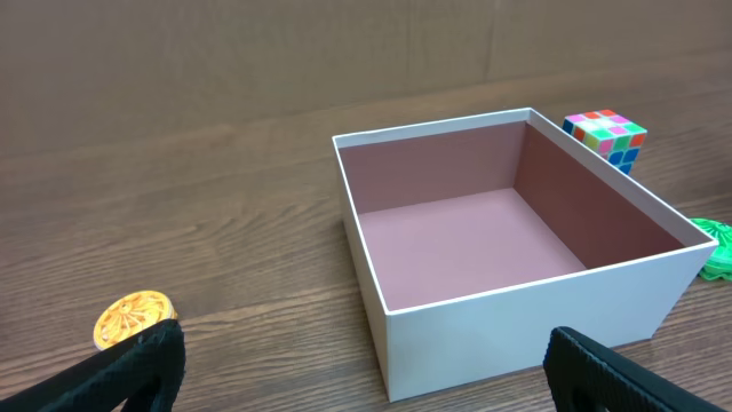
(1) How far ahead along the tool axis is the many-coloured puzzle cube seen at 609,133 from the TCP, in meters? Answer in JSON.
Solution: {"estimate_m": 0.296}
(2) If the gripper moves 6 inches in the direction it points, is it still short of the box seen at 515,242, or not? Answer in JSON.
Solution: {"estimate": true}
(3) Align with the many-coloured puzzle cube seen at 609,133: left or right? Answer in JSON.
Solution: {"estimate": "right"}
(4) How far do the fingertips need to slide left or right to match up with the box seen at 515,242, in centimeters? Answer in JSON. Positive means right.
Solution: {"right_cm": 13.5}
